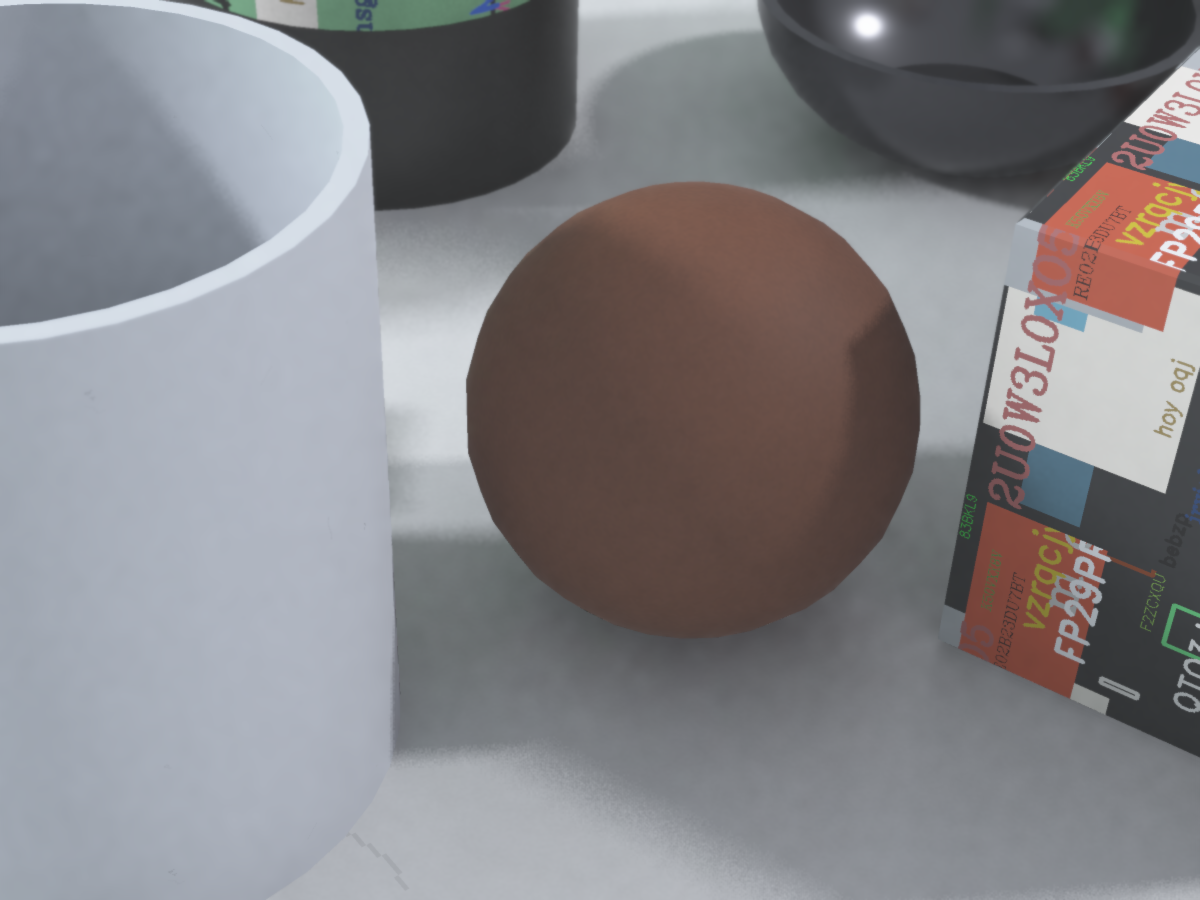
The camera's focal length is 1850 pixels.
Q: How much larger is the depth of the bowl at (978, 53) than that of the ball at (692, 410), in centimetres? Digits only.
A: 19.7
Q: Give the depth of the spot at pixel (225, 583) relative to the camera. In centimetres, please. Digits only.
A: 20.8
Q: I need to know which is nearer the camera, the spot at pixel (628, 374) or the spot at pixel (485, 125).
A: spot at pixel (628, 374)
Q: I need to know which is nearer the camera, the spot at pixel (923, 346) or the spot at pixel (260, 133).
A: spot at pixel (260, 133)
Q: Distance to the spot at pixel (1182, 18) exceeds distance to the spot at pixel (1146, 291) by how much, in centimetres? Digits only.
A: 16.8
Q: What is the true 3D distance from the bowl at (978, 53) to the spot at pixel (1146, 291), in centimetres? Digits only.
A: 21.8
